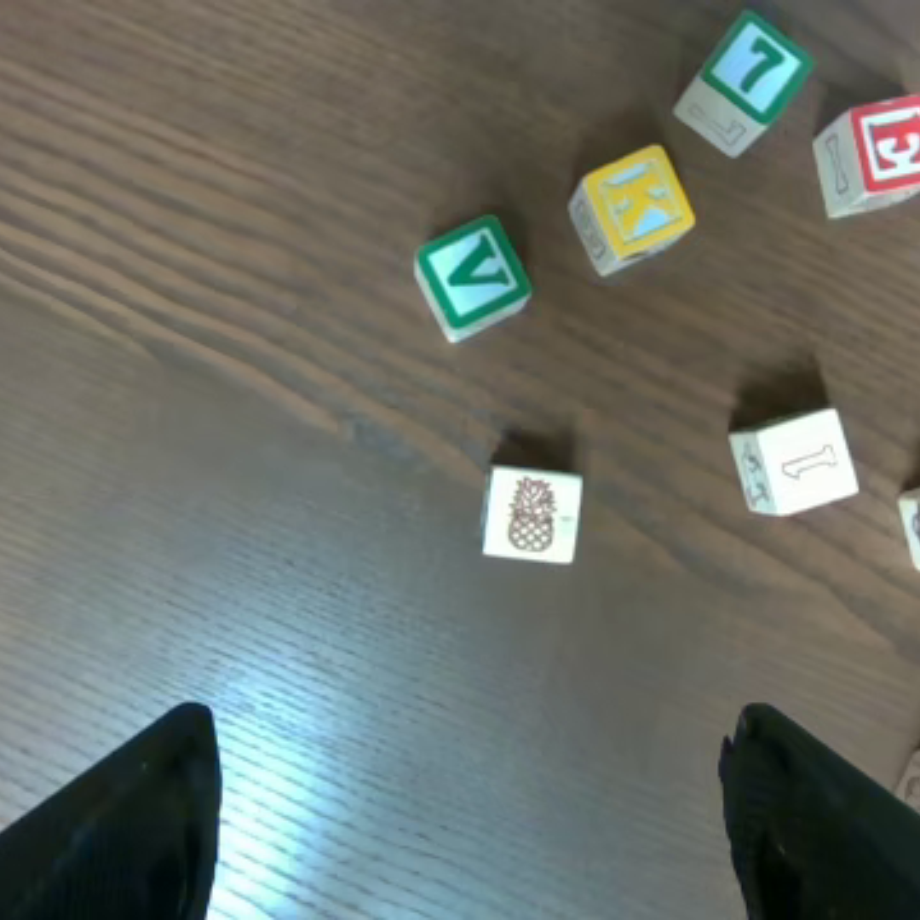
<question>Which way should the red-lettered cube at column 877, row 152 slide to reach the farther side edge of the photo, left or right?</question>
<answer>Left</answer>
<question>After rotating the picture a whole turn, is the pineapple block at column 530, row 507 on the left or right of the red-lettered cube at column 877, row 152?</question>
<answer>Left</answer>
